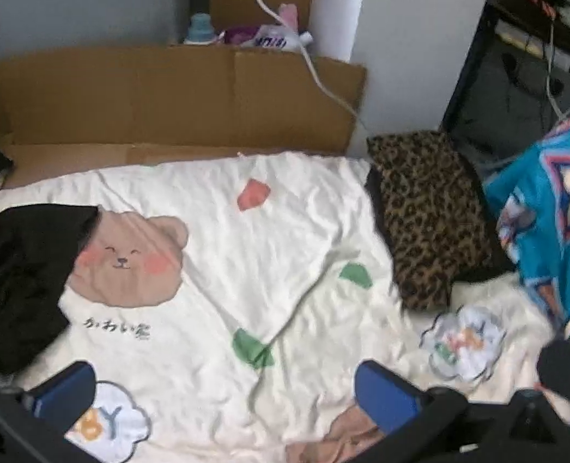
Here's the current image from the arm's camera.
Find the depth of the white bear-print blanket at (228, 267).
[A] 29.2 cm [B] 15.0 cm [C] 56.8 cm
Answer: C
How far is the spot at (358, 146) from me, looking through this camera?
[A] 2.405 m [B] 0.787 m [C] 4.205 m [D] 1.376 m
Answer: B
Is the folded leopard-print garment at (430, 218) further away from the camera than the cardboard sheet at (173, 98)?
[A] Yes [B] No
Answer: B
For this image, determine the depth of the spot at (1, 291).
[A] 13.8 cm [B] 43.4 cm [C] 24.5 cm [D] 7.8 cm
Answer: B
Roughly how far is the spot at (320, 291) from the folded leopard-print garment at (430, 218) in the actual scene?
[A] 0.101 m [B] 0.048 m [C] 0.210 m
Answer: C
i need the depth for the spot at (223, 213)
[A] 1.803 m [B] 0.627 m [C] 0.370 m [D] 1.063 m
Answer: B
